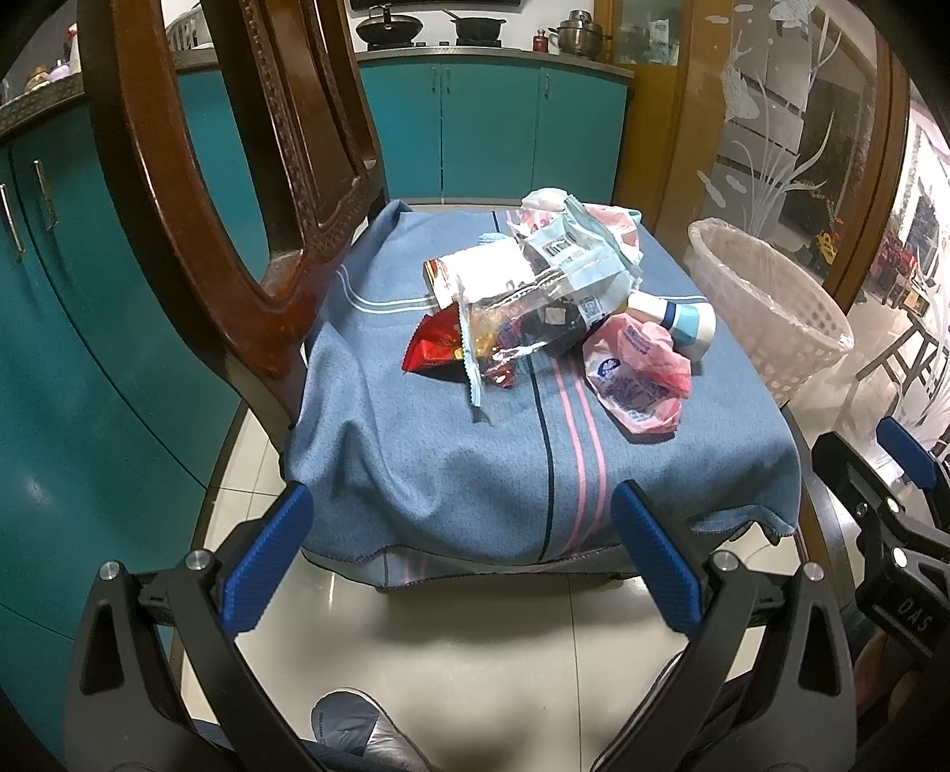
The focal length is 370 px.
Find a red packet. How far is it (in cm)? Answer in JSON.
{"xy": [434, 351], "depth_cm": 26.0}
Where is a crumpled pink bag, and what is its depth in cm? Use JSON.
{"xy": [639, 380], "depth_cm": 22.1}
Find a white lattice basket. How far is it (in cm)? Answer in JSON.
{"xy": [766, 309], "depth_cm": 27.0}
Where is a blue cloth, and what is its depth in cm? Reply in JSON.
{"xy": [475, 464], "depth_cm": 21.9}
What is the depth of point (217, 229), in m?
0.130
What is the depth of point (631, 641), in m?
0.442
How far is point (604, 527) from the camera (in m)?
0.232
